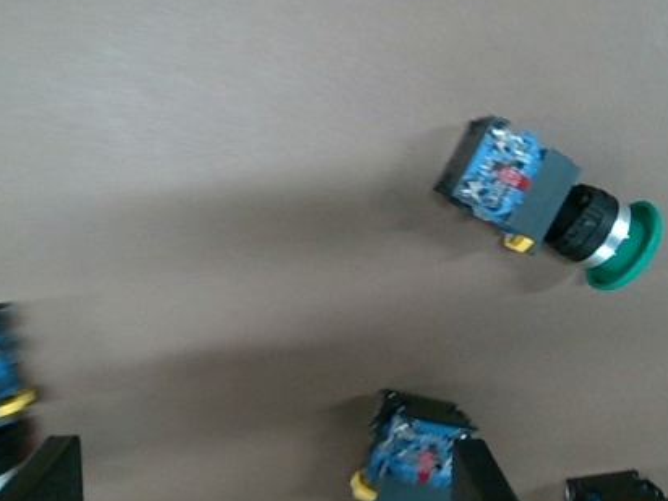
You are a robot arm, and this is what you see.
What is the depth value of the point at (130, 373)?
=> 25.1 cm
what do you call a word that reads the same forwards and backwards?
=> it's called a palindrome.
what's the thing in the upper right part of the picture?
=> a push button switch with a green cap
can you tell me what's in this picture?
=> a few push button switches with blue contact blocks lie on a plain greyish surface, some cut off by the edges, with dark gripper fingers showing at the bottom.
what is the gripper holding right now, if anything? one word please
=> nothing
